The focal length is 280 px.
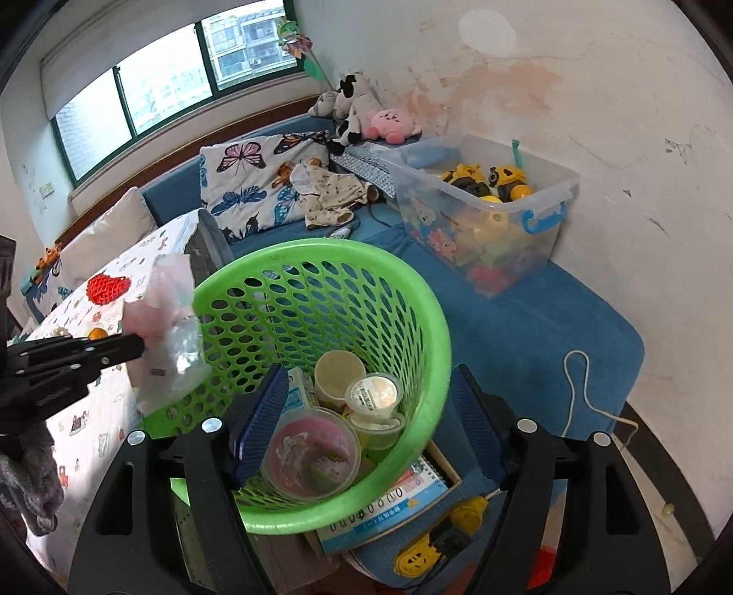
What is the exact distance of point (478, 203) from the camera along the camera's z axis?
16.47 inches

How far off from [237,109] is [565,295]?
2034 mm

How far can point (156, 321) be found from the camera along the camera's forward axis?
0.500 feet

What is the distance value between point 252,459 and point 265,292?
10.32 inches

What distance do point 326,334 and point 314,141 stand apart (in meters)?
1.04

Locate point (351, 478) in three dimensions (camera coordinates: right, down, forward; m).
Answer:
(-0.014, 0.143, 0.188)

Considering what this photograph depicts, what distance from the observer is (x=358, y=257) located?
272 mm

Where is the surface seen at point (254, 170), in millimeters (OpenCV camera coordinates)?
(-478, -525, 1030)

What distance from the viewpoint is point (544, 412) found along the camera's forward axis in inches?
14.75

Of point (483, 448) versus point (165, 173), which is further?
point (165, 173)

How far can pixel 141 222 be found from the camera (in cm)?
93.5

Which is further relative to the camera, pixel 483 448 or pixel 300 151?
pixel 300 151

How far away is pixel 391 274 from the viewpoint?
249 millimetres

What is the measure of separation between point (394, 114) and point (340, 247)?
913 millimetres

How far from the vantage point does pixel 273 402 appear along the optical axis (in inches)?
3.76

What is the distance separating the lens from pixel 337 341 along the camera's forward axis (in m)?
0.37

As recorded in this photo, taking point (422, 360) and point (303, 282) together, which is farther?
point (303, 282)
